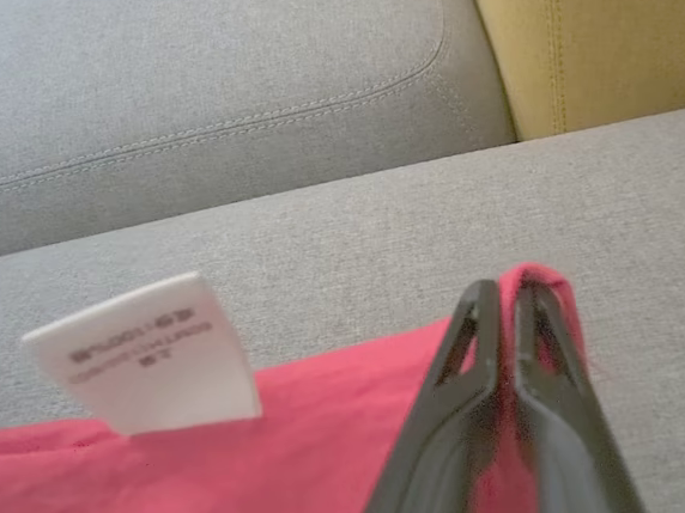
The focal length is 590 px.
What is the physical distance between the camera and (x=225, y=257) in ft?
0.96

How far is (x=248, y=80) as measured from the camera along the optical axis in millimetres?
450

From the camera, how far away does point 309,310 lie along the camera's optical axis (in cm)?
24.7

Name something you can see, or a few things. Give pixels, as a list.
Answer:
- white label (146, 358)

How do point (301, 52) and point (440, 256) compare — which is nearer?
point (440, 256)

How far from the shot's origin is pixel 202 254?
30.3 centimetres

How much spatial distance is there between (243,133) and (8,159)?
0.17m

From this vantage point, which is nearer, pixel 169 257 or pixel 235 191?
pixel 169 257

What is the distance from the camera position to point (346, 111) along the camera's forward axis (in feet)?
1.41

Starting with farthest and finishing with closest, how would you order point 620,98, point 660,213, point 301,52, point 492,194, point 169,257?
point 301,52, point 620,98, point 169,257, point 492,194, point 660,213

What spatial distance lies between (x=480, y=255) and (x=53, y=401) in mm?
172

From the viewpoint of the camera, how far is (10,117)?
1.636ft

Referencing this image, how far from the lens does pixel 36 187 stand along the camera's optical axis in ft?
1.57

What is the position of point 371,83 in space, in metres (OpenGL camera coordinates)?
(0.021, 0.124, -0.430)

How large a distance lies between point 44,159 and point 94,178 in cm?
3.8

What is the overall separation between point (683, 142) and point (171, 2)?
427mm

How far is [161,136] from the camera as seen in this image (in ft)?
1.50

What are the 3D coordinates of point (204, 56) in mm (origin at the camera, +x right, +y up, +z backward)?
(-98, 148, -472)
